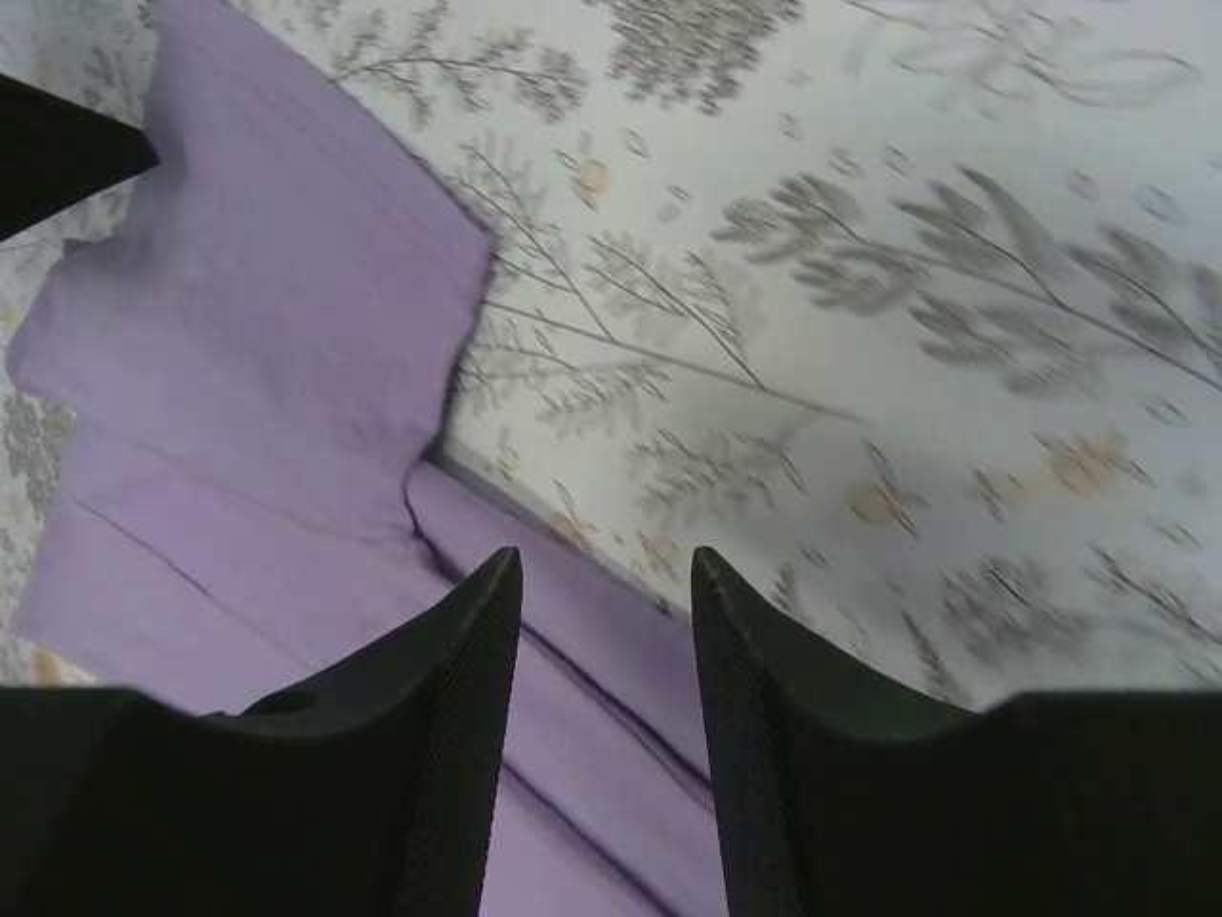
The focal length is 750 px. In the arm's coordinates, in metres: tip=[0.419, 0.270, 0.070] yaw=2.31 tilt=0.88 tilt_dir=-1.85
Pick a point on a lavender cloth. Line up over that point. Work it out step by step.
Lavender cloth: pixel (252, 348)
Going straight down, the gripper lands at: (713, 516)
Error right in the image ≈ -0.181 m
Error up in the image ≈ 0.042 m
Image right, in the arm's axes = (cos(yaw), sin(yaw)) = (cos(2.31), sin(2.31)) = (-0.674, 0.739)
Image up, in the arm's axes = (-sin(yaw), cos(yaw)) = (-0.739, -0.674)
Move = error right × image right + error up × image up = -0.181 × (-0.674, 0.739) + 0.042 × (-0.739, -0.674) = (0.091, -0.162) m
Goal = tip + move = (0.419, 0.270) + (0.091, -0.162) = (0.510, 0.108) m
Length of the move = √(0.091² + (-0.162)²) = 0.186 m
Already lined up (within 0.02 m)? 0.186 ≥ 0.02, so no
